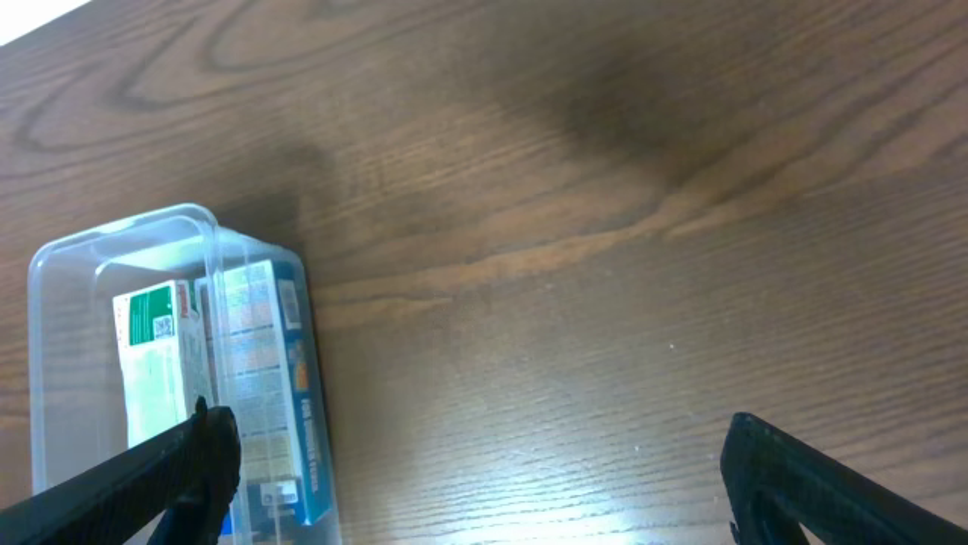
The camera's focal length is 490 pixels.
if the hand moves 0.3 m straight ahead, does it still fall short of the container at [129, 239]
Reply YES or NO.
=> NO
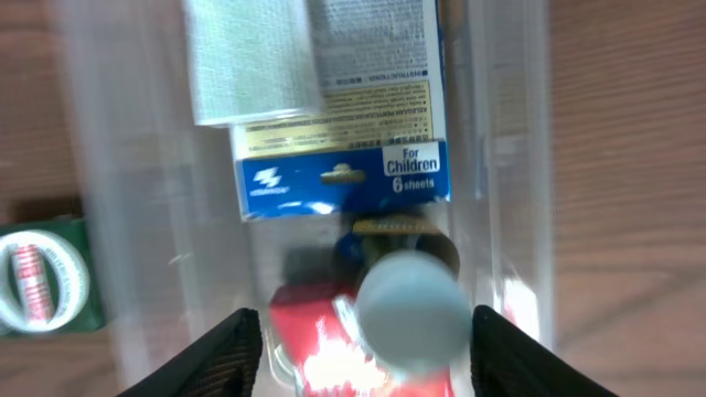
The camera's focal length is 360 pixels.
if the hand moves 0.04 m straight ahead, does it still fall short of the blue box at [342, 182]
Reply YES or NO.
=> YES
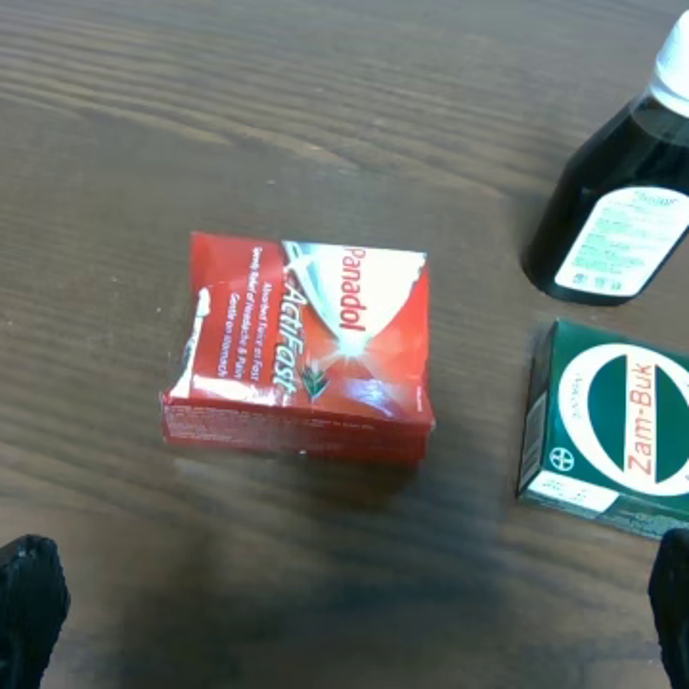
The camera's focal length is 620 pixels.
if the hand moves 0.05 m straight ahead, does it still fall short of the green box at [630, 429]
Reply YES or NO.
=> YES
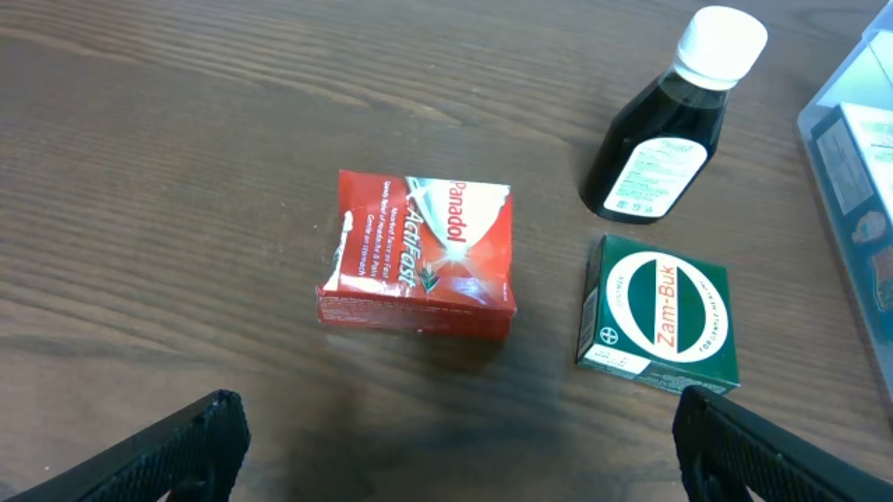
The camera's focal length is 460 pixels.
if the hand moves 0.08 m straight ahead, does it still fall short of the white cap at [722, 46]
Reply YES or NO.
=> YES
